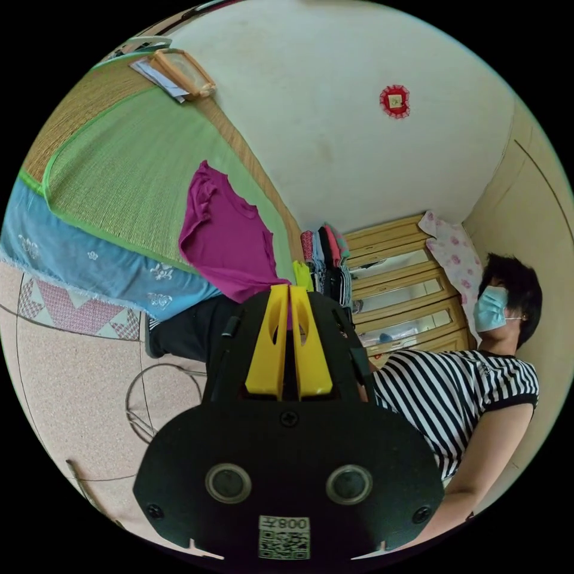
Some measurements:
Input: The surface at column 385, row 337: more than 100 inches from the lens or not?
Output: no
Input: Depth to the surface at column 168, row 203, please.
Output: 31.5 centimeters
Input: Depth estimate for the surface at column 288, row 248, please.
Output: 122.3 centimeters
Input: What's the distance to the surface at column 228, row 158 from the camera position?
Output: 59.8 centimeters
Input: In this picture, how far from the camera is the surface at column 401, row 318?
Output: 165.6 centimeters
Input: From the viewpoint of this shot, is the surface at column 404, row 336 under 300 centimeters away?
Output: yes
